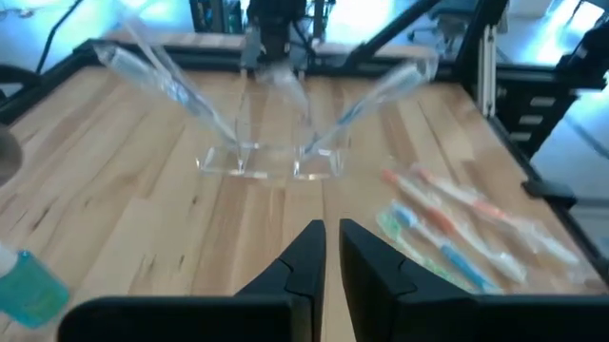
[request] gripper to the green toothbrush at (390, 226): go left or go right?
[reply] That's right.
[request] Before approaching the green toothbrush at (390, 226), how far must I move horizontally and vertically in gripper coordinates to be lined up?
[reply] Move 0.080 m to the right and 0.112 m down.
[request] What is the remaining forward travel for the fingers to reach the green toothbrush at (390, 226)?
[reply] 0.198 m along the approach axis.
